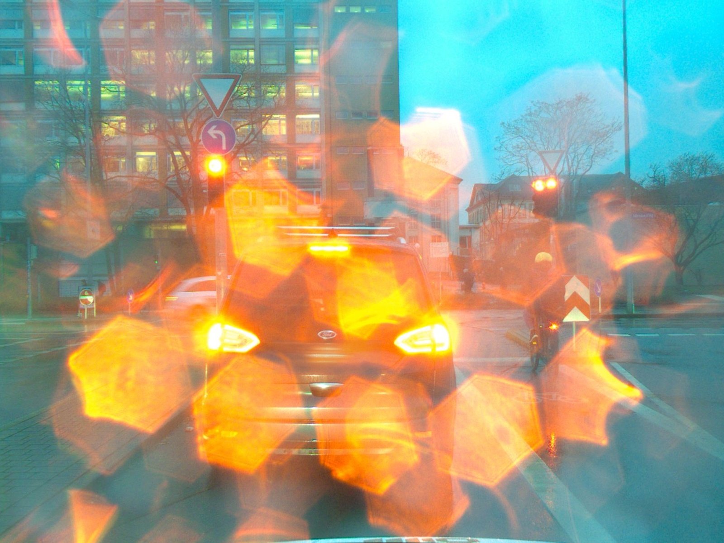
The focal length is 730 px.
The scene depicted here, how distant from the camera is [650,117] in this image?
39.2 ft

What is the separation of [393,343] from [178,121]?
29.1ft

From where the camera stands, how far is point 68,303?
2844 cm

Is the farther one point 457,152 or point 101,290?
point 101,290

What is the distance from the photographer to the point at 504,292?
12.6 meters

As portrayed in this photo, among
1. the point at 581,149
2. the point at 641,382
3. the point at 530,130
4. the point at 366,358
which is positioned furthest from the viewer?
the point at 581,149

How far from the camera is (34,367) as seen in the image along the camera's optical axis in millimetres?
27932

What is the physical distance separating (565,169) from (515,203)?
100 centimetres

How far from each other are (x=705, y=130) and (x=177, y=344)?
9383mm

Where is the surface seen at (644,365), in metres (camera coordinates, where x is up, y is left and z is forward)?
(-1.49, -4.68, 12.00)

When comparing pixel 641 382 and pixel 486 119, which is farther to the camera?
pixel 486 119

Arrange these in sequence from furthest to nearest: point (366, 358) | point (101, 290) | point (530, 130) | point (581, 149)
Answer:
1. point (101, 290)
2. point (581, 149)
3. point (530, 130)
4. point (366, 358)

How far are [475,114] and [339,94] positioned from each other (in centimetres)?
396

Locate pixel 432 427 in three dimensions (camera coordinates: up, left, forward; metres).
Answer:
(-0.95, -0.45, 4.67)

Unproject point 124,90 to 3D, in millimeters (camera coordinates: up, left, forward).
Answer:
(2844, 3917, 12166)

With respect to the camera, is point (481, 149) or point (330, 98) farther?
point (481, 149)

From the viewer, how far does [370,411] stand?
4.63 meters

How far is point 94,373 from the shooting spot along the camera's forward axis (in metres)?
28.6

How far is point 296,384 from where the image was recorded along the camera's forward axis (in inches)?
182

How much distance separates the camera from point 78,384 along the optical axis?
28.3 meters

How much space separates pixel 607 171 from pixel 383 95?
13.2ft

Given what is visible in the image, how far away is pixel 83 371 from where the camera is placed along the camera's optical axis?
1121 inches

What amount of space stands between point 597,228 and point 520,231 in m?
1.28
